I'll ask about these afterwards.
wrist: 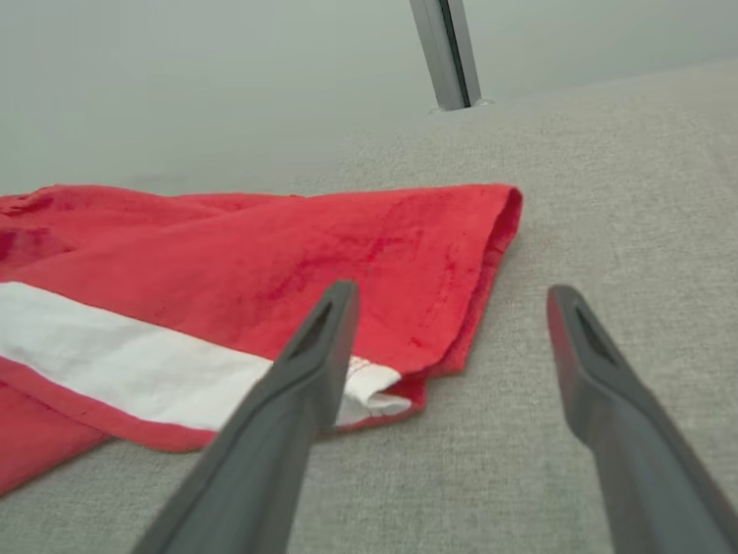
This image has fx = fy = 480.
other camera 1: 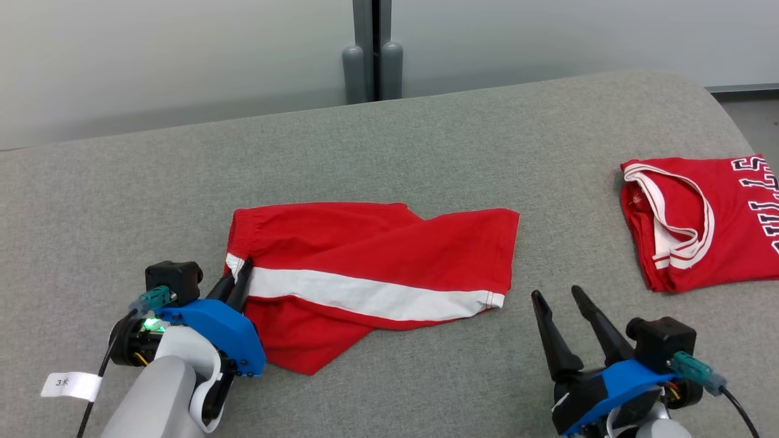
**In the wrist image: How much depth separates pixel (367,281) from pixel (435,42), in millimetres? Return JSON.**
{"value_mm": 412}

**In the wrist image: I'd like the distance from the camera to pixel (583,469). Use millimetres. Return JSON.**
{"value_mm": 145}

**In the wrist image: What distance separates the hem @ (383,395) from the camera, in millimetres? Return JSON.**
{"value_mm": 175}

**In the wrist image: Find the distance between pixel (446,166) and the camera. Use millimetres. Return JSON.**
{"value_mm": 306}

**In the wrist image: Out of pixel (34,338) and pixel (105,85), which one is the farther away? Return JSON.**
{"value": "pixel (105,85)"}

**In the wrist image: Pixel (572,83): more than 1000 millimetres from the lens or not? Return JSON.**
{"value": false}

